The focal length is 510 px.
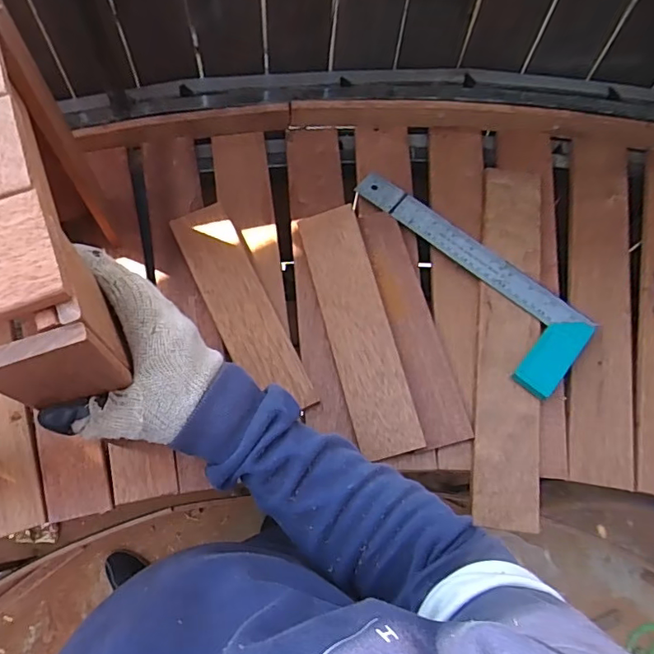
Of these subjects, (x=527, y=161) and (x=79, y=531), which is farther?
(x=79, y=531)

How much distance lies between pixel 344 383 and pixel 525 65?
0.463m

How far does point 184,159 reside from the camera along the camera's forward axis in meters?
0.626

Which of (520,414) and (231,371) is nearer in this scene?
(231,371)

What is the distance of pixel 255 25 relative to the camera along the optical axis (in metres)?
0.601

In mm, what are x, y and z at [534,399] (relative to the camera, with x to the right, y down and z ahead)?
(211, 76, 537)

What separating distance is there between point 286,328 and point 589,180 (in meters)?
0.424

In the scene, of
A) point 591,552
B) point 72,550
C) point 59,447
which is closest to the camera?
point 59,447

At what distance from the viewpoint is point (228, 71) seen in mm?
635

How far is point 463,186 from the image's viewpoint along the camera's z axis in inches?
25.43

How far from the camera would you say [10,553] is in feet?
3.870

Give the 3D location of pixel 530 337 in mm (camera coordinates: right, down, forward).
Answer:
(217, 14, 569)

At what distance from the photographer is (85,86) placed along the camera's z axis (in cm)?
59.4

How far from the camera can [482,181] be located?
0.647 metres

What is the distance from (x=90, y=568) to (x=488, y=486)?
1.127m

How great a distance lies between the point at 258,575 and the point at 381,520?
9.9 centimetres

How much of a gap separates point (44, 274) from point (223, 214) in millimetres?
354

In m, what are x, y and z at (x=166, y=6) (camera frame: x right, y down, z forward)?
(-0.174, -0.340, 0.564)

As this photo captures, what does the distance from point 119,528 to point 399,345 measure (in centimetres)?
103.1

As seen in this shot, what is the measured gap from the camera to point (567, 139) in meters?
0.709

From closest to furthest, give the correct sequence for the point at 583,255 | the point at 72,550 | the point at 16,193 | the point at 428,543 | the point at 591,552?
the point at 16,193 < the point at 428,543 < the point at 583,255 < the point at 72,550 < the point at 591,552

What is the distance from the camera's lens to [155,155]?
61.9 cm

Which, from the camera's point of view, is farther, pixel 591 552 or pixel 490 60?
pixel 591 552
